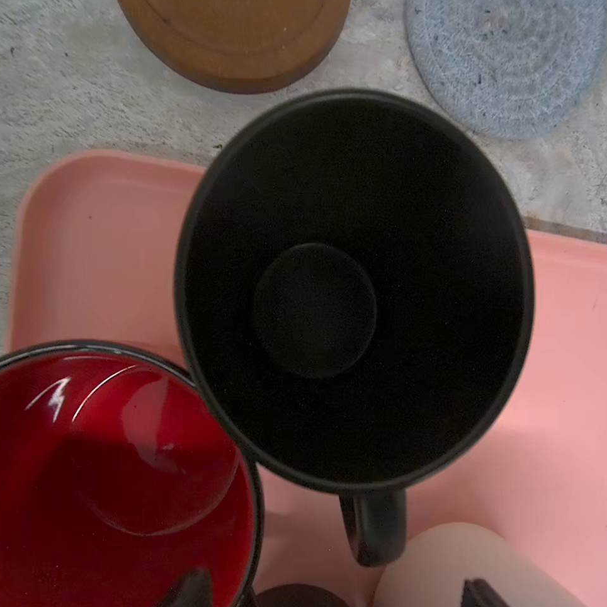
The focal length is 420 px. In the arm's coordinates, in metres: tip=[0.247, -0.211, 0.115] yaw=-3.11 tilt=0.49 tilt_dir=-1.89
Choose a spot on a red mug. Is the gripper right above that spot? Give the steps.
Red mug: at (74, 485)
Spot straight below the gripper: (287, 457)
Gap right in the image: about -0.089 m
Gap up in the image: about -0.003 m
Image right, in the arm's axes = (cos(yaw), sin(yaw)) = (cos(-3.11), sin(-3.11)) = (-1.000, -0.032)
Image up, in the arm's axes = (-sin(yaw), cos(yaw)) = (0.032, -1.000)
Move = gap right * image right + gap up * image up = -0.089 * (-1.000, -0.032) + (-0.003) * (0.032, -1.000) = (0.089, 0.006) m
Goal = tip + move = (0.247, -0.211) + (0.089, 0.006) = (0.336, -0.205) m
Distance to move = sqrt(0.089^2 + 0.006^2) = 0.089 m
Lined up (within 0.02 m)? 0.089 >= 0.02, so no
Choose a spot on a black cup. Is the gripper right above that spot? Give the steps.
Black cup: at (356, 278)
Spot straight below the gripper: (287, 457)
Gap right in the image: about 0.030 m
Gap up in the image: about 0.079 m
Image right, in the arm's axes = (cos(yaw), sin(yaw)) = (cos(-3.11), sin(-3.11)) = (-1.000, -0.032)
Image up, in the arm's axes = (-sin(yaw), cos(yaw)) = (0.032, -1.000)
Move = gap right * image right + gap up * image up = 0.030 * (-1.000, -0.032) + 0.079 * (0.032, -1.000) = (-0.027, -0.080) m
Goal = tip + move = (0.247, -0.211) + (-0.027, -0.080) = (0.220, -0.291) m
Distance to move = sqrt((-0.027)^2 + (-0.080)^2) = 0.084 m
Lined up (within 0.02 m)? 0.084 >= 0.02, so no
